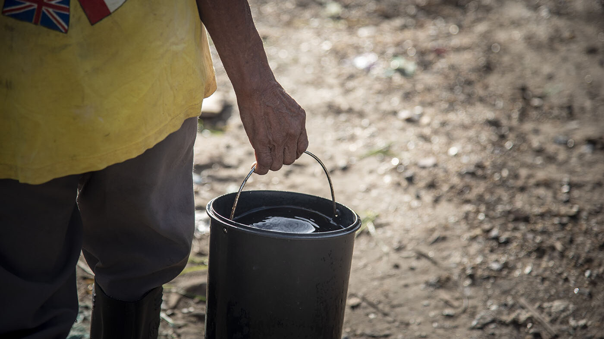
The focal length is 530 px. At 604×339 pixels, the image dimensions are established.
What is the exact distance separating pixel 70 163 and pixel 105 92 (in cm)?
17

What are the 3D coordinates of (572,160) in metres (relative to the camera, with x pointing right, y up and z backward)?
(1.70, 0.06, -3.31)

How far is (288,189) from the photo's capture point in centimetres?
316

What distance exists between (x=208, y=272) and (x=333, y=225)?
1.31 ft

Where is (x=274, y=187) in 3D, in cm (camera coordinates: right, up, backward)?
(-17, -11, -316)

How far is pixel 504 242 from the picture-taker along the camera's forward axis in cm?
265

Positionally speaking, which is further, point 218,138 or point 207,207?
point 218,138

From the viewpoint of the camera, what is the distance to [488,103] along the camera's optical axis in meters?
4.09

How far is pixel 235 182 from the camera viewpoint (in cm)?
318

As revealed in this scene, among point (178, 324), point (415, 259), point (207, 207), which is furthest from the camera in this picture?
point (415, 259)

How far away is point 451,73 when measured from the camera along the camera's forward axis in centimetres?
455

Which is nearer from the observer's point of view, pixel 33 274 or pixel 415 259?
pixel 33 274

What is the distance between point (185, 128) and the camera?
1319mm

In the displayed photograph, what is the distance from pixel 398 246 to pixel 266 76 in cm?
157

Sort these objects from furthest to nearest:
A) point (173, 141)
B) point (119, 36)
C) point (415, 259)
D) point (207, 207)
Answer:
1. point (415, 259)
2. point (207, 207)
3. point (173, 141)
4. point (119, 36)

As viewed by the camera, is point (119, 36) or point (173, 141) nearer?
point (119, 36)

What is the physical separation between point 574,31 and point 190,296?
15.1 ft

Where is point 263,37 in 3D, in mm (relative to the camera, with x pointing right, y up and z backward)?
(-401, 1374, -5484)

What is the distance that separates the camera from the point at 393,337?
211 centimetres

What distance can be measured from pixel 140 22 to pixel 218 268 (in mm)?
717

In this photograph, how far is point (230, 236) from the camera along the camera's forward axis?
4.73ft

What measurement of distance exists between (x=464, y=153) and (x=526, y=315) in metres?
1.44

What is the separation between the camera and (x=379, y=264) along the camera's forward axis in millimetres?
2570
